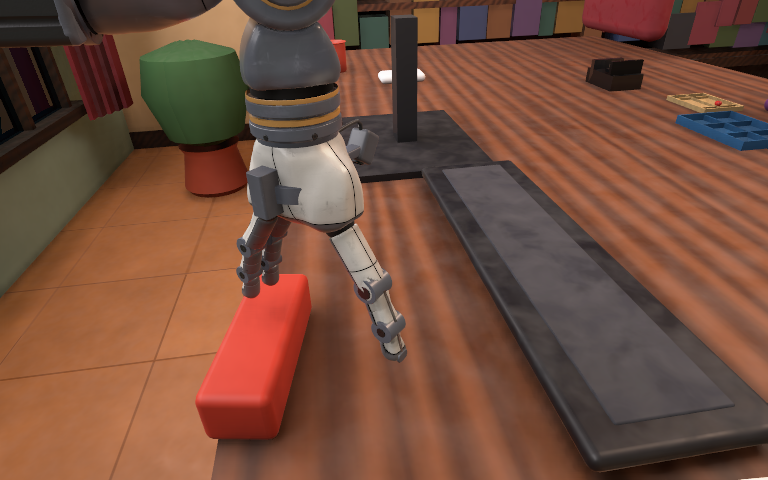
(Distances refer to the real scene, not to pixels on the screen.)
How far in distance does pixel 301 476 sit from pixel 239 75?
2.335 meters

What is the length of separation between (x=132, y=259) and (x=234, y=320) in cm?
188.0

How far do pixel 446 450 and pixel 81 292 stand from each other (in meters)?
1.936

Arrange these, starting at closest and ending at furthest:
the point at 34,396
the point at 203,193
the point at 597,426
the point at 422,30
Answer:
the point at 597,426 → the point at 34,396 → the point at 203,193 → the point at 422,30

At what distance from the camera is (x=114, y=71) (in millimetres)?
2410

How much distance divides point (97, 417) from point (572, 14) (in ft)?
10.248

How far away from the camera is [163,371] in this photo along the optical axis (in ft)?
4.817

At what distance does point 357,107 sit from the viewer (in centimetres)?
122.1

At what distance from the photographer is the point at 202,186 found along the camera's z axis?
2519mm

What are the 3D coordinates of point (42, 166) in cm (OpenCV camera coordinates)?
(-160.9, -34.6, 219.4)

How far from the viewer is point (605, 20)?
1.817 meters

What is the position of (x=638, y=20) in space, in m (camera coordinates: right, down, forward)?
(0.894, -0.771, 1.636)

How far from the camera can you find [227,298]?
5.840ft

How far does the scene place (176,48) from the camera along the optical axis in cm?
221.9

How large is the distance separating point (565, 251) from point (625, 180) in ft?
1.060

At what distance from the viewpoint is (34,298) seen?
71.64 inches

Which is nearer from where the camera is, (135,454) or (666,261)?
(666,261)

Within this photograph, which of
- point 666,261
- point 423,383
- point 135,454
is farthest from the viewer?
point 135,454

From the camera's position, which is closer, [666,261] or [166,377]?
[666,261]

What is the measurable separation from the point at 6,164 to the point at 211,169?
90.8 centimetres

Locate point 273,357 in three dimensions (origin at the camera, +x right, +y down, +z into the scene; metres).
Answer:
(-0.091, 0.097, 0.385)

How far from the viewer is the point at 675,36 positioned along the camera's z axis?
3.018 metres

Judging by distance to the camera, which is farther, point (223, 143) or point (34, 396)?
point (223, 143)
